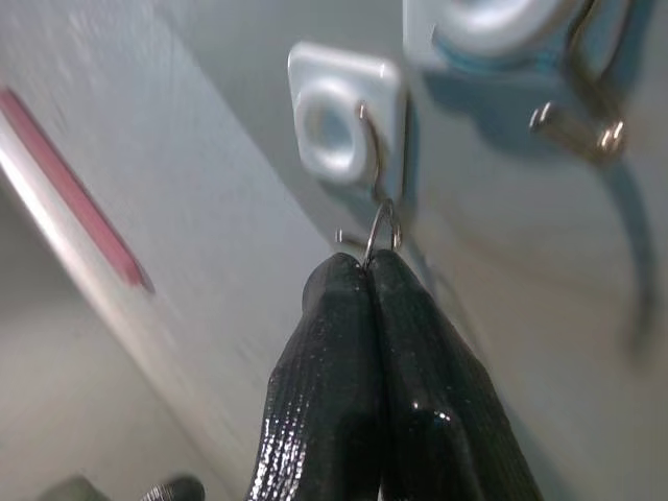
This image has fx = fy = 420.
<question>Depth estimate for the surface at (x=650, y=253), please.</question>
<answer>8.2 centimeters.</answer>
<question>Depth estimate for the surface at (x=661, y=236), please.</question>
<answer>7.9 centimeters.</answer>
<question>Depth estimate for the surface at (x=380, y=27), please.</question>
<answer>9.8 centimeters.</answer>
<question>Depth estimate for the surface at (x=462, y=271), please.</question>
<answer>12.2 centimeters.</answer>
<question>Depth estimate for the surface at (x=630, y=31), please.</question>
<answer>6.6 centimeters.</answer>
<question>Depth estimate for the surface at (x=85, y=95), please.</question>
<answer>31.4 centimeters.</answer>
